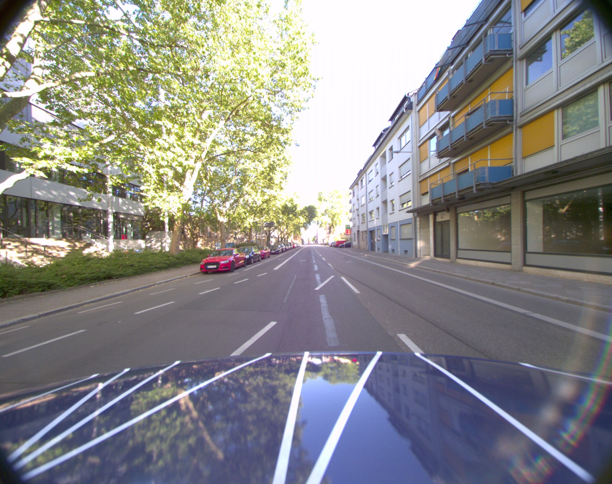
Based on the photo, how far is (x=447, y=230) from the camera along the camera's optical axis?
1360 centimetres

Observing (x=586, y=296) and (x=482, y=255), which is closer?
(x=586, y=296)

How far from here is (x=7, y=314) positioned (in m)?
5.62

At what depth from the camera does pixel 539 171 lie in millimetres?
8230

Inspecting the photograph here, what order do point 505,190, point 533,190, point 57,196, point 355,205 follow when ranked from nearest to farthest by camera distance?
point 533,190, point 505,190, point 57,196, point 355,205

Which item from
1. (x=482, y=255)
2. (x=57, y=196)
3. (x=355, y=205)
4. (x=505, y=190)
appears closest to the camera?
(x=505, y=190)

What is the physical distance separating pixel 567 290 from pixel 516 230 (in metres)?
3.46

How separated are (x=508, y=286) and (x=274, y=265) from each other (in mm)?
12799

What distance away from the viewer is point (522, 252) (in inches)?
348

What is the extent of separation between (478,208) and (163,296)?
48.7 ft

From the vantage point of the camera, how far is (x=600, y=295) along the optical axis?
5863 mm

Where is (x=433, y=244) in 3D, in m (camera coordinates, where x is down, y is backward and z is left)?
(0.05, -15.10, -8.91)

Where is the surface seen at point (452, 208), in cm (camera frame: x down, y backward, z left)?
(-217, -1307, -880)

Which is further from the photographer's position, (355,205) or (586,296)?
(355,205)

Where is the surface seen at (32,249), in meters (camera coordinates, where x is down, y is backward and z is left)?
(0.32, -12.51, 15.97)

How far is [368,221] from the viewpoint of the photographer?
32108mm

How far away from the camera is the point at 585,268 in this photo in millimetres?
6871

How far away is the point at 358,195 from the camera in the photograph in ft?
128

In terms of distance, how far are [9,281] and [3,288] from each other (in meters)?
0.27

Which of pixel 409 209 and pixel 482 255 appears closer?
pixel 482 255

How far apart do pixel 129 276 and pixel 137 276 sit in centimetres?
49

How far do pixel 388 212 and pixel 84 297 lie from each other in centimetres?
2384

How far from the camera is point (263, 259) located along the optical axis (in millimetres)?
22645
